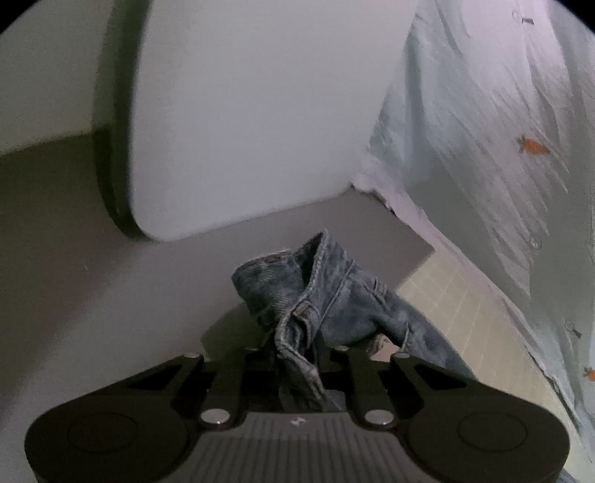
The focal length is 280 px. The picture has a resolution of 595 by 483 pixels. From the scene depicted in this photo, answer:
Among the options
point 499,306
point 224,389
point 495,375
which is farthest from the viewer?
point 499,306

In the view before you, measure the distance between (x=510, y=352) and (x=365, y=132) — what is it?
1.430 ft

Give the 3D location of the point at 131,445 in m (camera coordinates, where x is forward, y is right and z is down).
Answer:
(0.043, -0.037, 0.038)

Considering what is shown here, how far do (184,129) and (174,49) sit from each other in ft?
0.239

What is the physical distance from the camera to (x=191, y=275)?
22.8 centimetres

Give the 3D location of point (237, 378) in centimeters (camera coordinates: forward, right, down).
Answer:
(7.8, -1.9, 3.3)

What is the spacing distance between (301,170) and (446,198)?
0.921ft

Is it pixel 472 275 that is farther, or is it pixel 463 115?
pixel 472 275

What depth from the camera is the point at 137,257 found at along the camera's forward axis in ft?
0.705

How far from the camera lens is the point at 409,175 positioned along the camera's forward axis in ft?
1.521

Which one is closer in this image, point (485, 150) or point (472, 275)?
point (485, 150)

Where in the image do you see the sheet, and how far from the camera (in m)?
(457,297), 0.379 m

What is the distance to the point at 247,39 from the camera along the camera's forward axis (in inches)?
6.65

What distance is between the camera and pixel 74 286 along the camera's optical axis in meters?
0.170

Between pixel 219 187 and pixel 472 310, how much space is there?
401 mm

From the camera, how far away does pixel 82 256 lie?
0.618ft

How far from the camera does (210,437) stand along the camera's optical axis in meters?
0.051

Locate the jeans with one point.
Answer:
(320, 297)

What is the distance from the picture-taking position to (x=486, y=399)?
5.8 centimetres
